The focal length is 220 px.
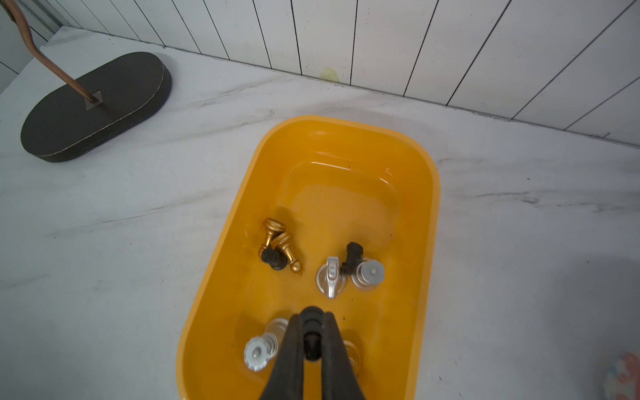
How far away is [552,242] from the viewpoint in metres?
0.22

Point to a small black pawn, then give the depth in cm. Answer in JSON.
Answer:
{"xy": [312, 334], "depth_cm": 8.7}

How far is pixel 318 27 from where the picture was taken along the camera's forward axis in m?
0.27

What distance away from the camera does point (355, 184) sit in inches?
10.15

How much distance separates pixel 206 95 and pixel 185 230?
189mm

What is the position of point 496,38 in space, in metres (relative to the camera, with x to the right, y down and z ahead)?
(0.181, -0.146, 0.218)

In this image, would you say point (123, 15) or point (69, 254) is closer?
point (69, 254)

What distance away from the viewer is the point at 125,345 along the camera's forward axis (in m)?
0.23

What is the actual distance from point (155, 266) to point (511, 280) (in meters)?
0.37

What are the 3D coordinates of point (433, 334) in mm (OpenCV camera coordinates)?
(113, 116, 206)

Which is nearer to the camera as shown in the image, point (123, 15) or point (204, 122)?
point (204, 122)

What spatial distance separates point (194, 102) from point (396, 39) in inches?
11.01

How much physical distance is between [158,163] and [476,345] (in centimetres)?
40.1

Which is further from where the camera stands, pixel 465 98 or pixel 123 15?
pixel 123 15

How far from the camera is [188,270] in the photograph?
248mm

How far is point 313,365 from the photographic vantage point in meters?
0.20

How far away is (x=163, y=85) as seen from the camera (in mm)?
325

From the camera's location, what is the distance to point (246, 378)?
0.663ft

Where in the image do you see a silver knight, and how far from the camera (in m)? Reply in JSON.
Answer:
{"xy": [331, 276], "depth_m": 0.182}
